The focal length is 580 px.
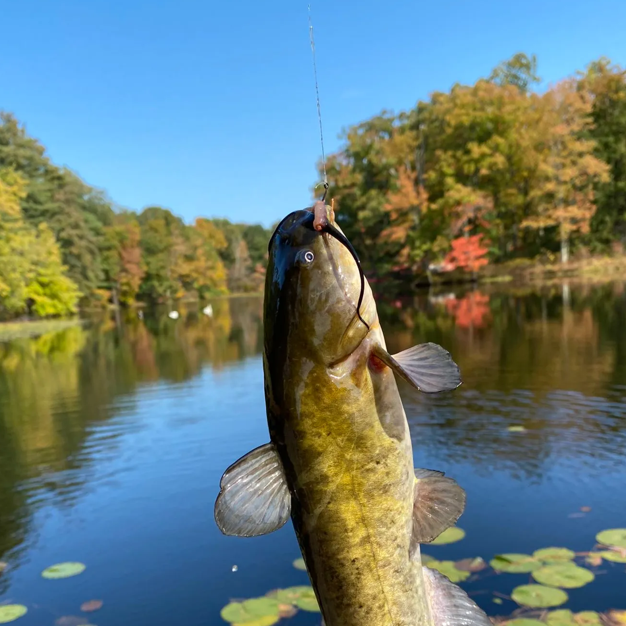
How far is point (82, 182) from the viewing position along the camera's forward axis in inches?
2517

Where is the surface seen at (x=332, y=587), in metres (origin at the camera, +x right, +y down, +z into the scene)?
(0.05, 0.71, 1.51)

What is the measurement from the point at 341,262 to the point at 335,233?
7 cm

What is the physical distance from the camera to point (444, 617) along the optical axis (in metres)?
1.69

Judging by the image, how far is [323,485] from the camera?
1.47 m

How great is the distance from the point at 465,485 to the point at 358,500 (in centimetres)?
499

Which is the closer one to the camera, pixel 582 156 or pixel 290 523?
pixel 290 523

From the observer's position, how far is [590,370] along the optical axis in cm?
1063

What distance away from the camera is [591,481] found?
5933 millimetres

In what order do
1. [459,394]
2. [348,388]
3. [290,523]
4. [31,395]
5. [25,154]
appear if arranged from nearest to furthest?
[348,388] < [290,523] < [459,394] < [31,395] < [25,154]

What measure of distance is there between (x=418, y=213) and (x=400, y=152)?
4713 mm

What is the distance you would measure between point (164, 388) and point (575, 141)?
34432mm

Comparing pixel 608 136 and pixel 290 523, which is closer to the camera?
pixel 290 523

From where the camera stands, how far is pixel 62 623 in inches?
166

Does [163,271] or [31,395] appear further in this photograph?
[163,271]

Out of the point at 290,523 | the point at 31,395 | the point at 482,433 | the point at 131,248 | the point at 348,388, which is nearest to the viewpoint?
the point at 348,388

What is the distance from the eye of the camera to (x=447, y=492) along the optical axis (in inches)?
63.5

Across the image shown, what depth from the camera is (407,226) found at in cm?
4155

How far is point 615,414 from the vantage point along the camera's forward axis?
799 centimetres

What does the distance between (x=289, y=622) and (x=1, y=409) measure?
1027 centimetres

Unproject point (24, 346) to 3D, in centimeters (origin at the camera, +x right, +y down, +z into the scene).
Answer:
(-1239, 145, 2466)

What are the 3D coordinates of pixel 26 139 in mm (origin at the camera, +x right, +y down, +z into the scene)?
(-24915, -15054, 50046)

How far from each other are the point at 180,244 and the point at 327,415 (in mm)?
68310
